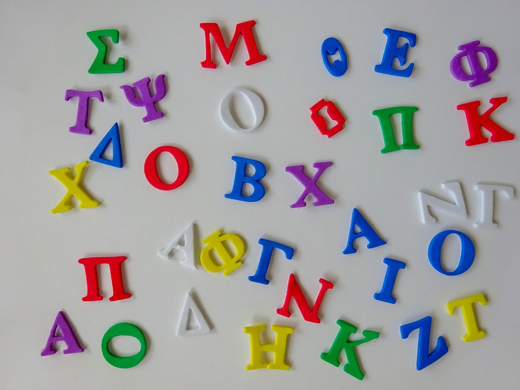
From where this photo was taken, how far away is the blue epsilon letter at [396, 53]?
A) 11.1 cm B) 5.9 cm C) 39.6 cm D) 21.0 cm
C) 39.6 cm
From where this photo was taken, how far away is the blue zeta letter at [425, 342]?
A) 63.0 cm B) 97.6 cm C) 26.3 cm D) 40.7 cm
D) 40.7 cm
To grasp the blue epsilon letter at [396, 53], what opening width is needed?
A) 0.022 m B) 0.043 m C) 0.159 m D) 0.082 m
A) 0.022 m
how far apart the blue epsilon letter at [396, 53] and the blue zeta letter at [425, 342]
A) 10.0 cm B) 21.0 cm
B) 21.0 cm
